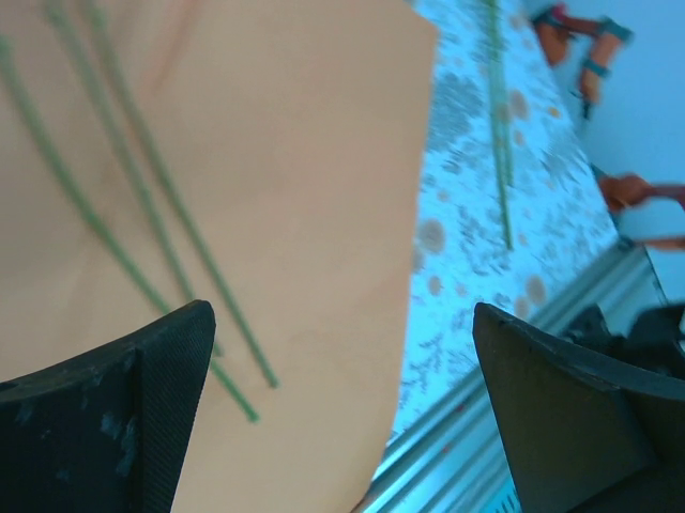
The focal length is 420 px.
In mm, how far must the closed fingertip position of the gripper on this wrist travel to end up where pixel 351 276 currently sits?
243

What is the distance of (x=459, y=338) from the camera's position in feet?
1.479

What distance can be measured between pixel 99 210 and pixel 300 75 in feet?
0.735

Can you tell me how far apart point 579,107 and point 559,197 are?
220 millimetres

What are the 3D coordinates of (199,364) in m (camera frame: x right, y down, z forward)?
(-0.045, 0.035, 0.135)

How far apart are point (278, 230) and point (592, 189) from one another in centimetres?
54.3

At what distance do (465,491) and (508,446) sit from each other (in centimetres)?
36.2

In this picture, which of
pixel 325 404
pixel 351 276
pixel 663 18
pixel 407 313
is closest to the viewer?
pixel 325 404

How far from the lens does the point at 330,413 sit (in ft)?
1.169

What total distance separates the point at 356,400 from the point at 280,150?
234 millimetres

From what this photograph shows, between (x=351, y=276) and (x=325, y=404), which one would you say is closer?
(x=325, y=404)

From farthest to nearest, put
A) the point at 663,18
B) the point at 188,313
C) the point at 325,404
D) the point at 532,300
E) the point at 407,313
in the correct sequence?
1. the point at 663,18
2. the point at 532,300
3. the point at 407,313
4. the point at 325,404
5. the point at 188,313

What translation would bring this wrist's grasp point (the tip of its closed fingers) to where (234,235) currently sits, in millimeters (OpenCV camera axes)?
(-86, -36, 192)

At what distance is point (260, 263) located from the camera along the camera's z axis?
34.9 cm

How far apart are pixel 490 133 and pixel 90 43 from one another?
1.479 ft

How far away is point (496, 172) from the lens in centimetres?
53.6

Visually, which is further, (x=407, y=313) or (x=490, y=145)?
(x=490, y=145)

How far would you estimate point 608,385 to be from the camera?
0.074 meters

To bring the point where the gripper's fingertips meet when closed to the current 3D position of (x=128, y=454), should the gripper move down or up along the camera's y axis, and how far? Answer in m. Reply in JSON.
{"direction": "down", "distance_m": 0.025}

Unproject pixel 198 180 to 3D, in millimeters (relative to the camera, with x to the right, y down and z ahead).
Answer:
(-112, -62, 334)

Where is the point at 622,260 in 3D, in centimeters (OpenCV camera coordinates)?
(45.5, 0.5, 66.5)

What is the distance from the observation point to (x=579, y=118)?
71.3cm

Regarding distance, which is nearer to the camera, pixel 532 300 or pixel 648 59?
pixel 532 300

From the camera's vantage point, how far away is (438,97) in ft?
1.657

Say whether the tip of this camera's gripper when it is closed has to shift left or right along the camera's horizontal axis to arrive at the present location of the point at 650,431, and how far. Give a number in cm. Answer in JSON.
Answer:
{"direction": "right", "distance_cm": 4.5}

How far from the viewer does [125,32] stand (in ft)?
1.068

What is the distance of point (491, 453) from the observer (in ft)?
1.463
